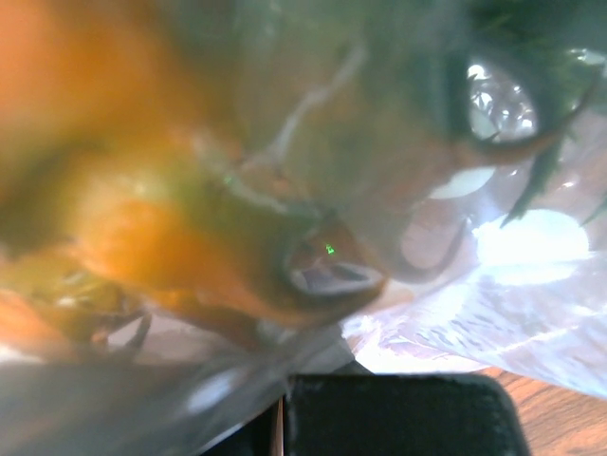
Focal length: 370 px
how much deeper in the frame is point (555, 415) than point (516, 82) 0.057 m
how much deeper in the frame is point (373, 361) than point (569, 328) 0.031 m
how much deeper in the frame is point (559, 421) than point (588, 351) 0.021 m
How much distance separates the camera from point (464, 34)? 0.095 m
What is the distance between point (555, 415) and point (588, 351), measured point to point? 0.039 m
